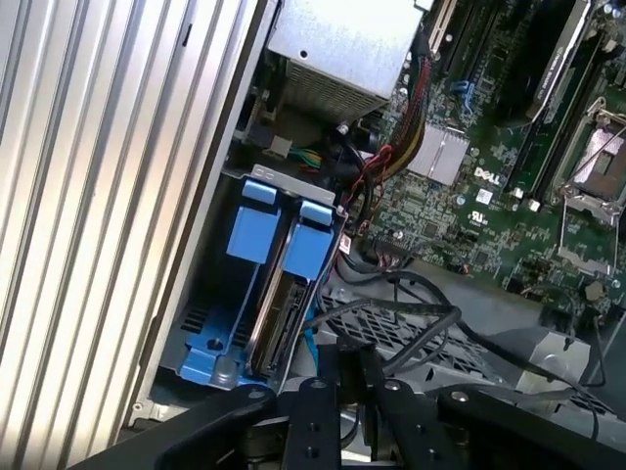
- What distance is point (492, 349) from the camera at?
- 32.2 centimetres
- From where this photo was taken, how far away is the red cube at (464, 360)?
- The camera can't see the red cube from here.
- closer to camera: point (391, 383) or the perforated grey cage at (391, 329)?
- point (391, 383)
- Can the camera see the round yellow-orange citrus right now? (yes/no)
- no
